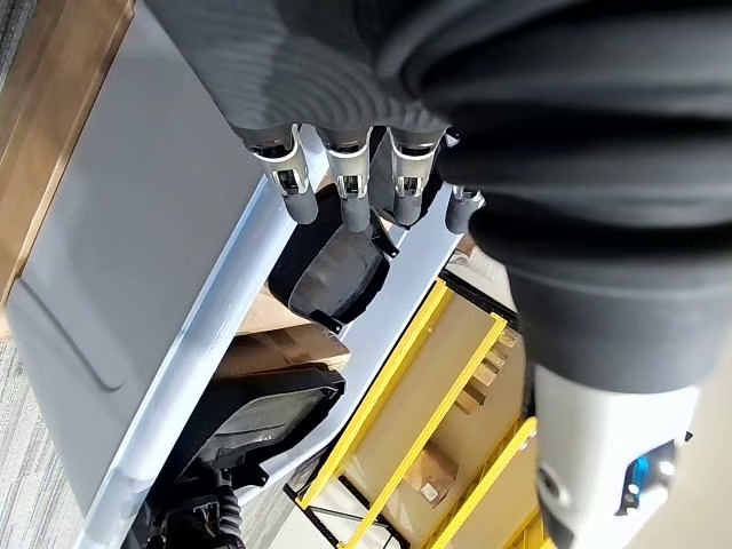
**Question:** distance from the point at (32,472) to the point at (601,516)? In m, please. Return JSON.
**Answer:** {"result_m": 0.985}

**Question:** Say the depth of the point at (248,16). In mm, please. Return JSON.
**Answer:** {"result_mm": 63}

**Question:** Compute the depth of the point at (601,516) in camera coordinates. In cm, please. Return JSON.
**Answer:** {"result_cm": 7.5}

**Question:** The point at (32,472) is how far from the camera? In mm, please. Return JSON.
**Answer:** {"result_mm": 692}

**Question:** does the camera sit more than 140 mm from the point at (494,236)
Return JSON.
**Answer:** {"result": false}

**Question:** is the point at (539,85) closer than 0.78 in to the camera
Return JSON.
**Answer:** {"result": false}

